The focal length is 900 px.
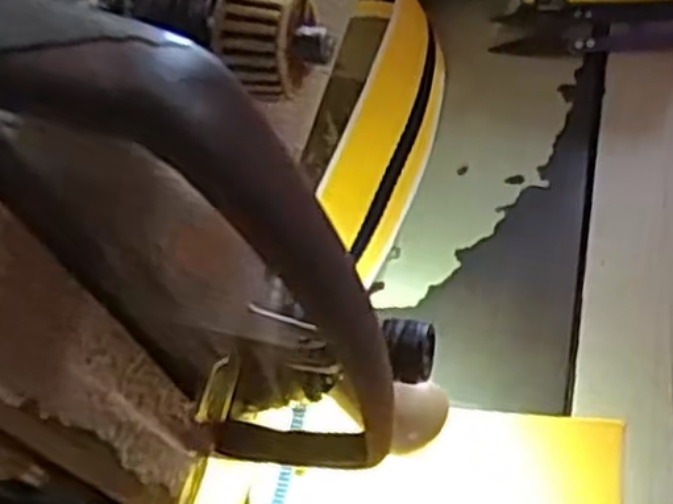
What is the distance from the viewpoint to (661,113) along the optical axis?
34.8 centimetres

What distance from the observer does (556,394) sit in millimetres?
294

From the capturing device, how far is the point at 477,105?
1.208 ft

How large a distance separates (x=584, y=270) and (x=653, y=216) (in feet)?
0.13

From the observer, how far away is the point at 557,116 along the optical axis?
358mm

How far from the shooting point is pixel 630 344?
29.7 centimetres

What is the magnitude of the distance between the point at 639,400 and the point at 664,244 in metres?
0.07

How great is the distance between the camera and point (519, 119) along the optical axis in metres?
0.36

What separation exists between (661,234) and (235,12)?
0.25m

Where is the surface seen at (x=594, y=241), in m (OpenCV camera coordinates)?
(0.097, -0.004, 0.323)

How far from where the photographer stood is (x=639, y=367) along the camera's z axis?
0.955 ft

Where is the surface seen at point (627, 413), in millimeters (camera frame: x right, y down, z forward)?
(96, 54, 283)

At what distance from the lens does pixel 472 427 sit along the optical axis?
0.30m

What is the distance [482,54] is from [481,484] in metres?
0.19

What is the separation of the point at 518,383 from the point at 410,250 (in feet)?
0.23

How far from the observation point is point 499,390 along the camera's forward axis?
0.981 ft

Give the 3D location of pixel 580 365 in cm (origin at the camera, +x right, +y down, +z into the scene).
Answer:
(8.4, 3.9, 29.7)
